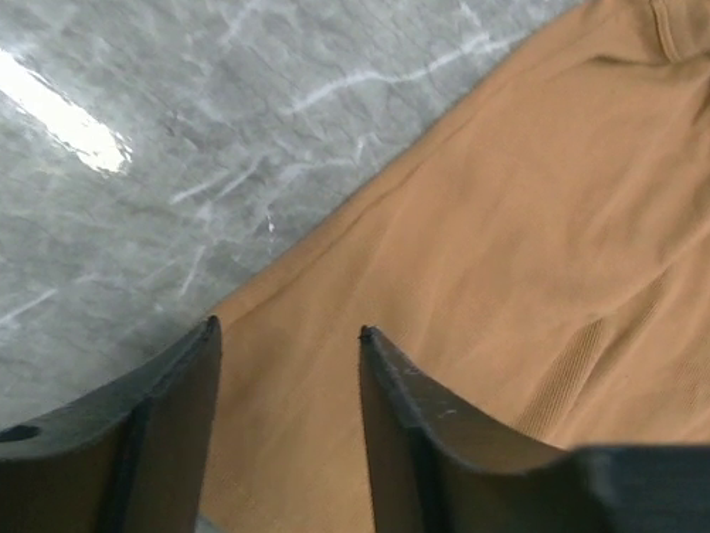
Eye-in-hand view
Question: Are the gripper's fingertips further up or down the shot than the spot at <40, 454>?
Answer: up

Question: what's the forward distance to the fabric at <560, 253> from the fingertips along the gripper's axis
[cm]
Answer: ~11 centimetres

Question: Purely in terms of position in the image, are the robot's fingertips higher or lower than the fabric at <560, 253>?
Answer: lower

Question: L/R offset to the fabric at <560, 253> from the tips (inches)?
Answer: 5 inches to the right

